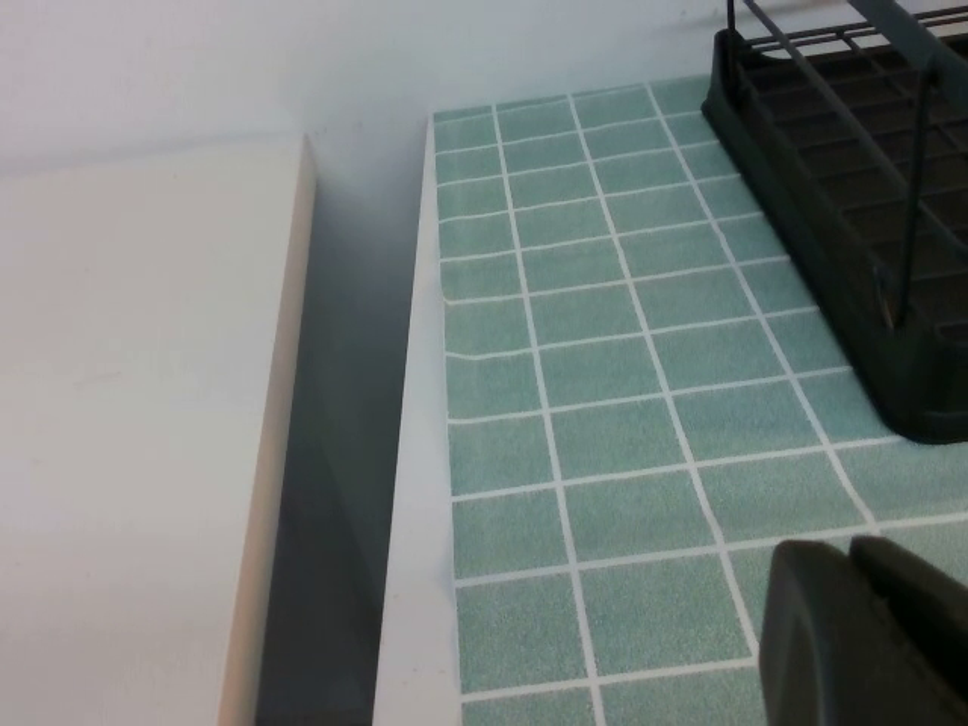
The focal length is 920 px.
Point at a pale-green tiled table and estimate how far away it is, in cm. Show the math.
Pixel: (604, 440)
Endpoints: (448, 414), (862, 394)
Span in the image = sqrt((862 - 448)^2 + (414 - 394)^2) = 414 px
Actual span: about 17.3 cm
Distance = focal length * actual span / span in the image = 920 * 17.3 / 414 = 38.4 cm
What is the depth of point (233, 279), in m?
0.530
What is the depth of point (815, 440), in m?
0.365
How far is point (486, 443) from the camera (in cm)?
38.8
